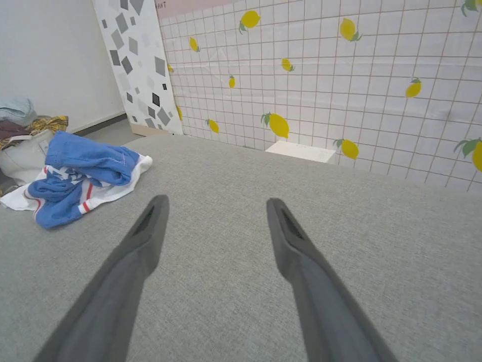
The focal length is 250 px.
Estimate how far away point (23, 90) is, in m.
1.499
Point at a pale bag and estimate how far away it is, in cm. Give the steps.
Position in the image: (18, 160)
Edge pixels: (6, 175), (49, 129)
Apparent span = sqrt((49 - 6)^2 + (175 - 129)^2) = 63 px
Real span ≈ 33.2 cm
Depth = focal length * real span / apparent span = 250 * 33.2 / 63 = 131.7 cm
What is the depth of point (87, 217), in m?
0.331
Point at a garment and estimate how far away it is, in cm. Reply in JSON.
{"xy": [12, 108], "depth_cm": 116.1}
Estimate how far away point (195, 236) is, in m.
0.265
